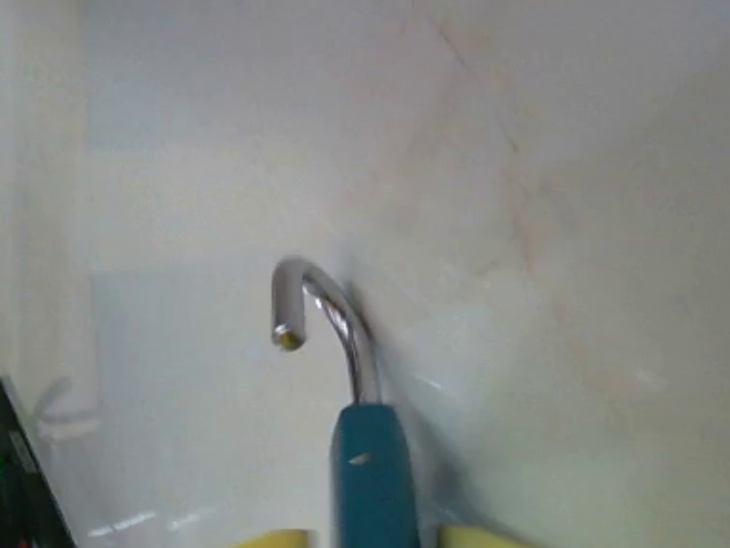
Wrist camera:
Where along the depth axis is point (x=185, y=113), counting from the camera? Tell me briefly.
Close to 15.9cm.
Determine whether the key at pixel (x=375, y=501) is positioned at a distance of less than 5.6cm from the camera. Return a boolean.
false
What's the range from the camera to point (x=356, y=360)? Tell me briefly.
Depth: 11.1cm.
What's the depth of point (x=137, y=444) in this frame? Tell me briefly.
Approximately 23.2cm.
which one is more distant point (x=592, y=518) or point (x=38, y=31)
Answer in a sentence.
It's point (x=38, y=31).
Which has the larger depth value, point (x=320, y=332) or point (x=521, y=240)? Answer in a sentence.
The farther one is point (x=320, y=332).
